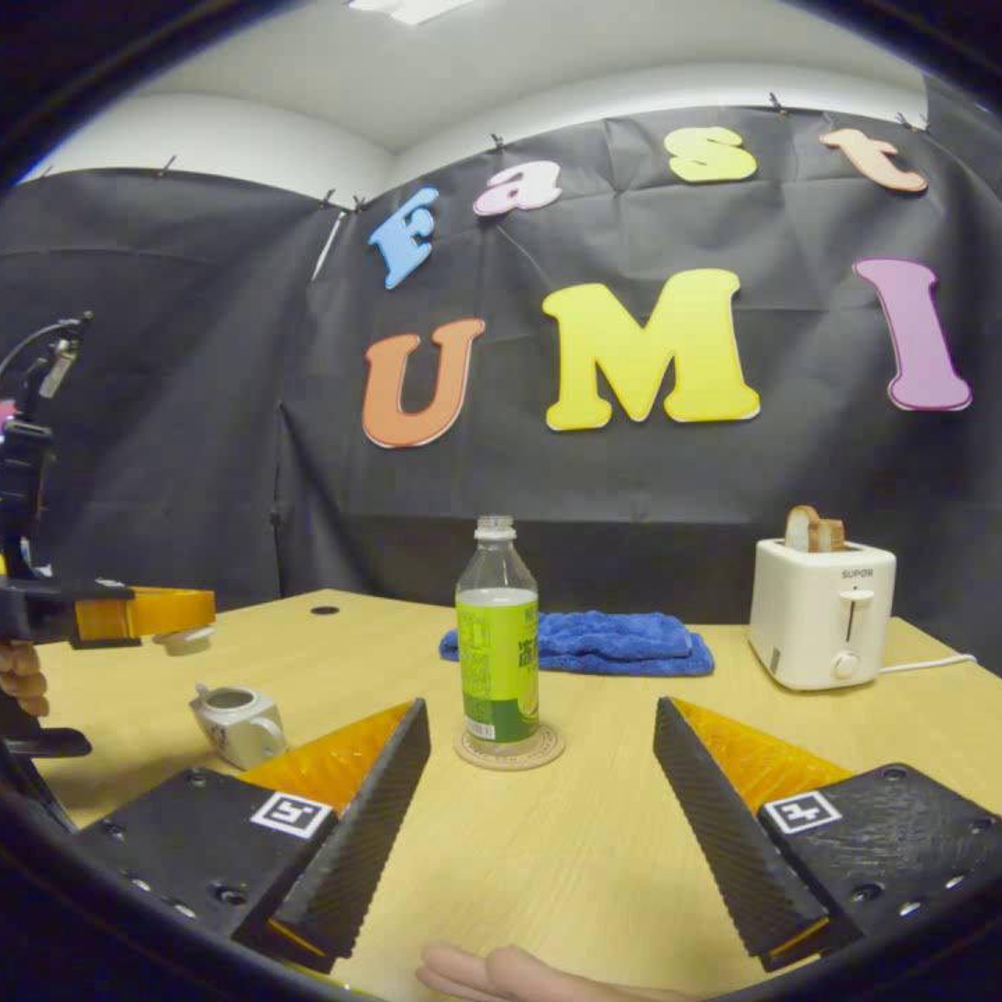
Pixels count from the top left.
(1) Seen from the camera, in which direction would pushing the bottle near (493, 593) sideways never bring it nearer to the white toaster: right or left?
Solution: Left.
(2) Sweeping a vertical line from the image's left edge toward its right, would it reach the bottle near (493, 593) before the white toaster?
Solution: Yes.
